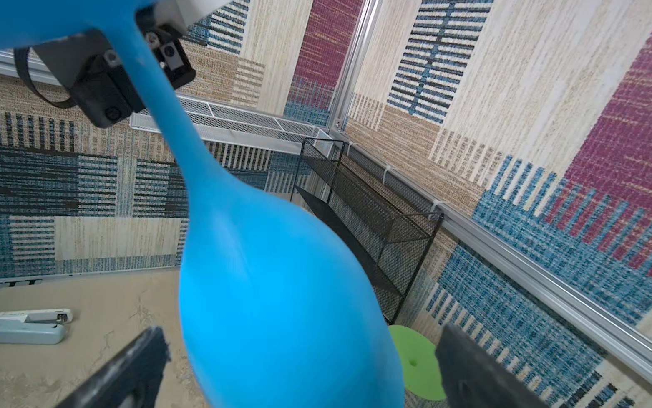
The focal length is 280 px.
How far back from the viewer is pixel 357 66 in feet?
2.402

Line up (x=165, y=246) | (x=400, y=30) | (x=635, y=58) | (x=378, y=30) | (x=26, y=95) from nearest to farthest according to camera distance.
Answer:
(x=635, y=58), (x=26, y=95), (x=400, y=30), (x=378, y=30), (x=165, y=246)

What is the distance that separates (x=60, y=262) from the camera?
0.609 meters

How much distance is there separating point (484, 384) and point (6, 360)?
2.209ft

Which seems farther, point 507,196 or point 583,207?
point 507,196

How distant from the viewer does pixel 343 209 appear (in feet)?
2.591

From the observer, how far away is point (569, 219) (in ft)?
1.339

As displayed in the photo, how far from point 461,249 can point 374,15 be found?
54.6 cm

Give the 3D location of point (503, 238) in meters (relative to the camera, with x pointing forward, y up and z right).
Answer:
(0.476, -0.049, 0.278)

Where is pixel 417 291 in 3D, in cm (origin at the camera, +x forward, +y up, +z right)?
(61.0, -16.6, 18.3)

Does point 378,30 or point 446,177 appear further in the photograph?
point 378,30

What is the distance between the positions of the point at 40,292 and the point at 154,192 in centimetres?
27.3

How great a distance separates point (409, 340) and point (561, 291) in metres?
0.205

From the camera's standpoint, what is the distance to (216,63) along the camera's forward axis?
22.77 inches

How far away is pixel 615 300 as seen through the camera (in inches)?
14.98

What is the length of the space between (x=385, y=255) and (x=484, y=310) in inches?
8.50

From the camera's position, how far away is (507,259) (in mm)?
429

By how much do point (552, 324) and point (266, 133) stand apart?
59.9cm

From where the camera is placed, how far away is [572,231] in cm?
40.6

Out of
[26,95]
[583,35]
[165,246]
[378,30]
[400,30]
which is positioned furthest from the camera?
[165,246]

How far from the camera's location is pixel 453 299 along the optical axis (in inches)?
21.55

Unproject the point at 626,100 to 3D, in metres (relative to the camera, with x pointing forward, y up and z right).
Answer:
(0.358, 0.116, 0.351)
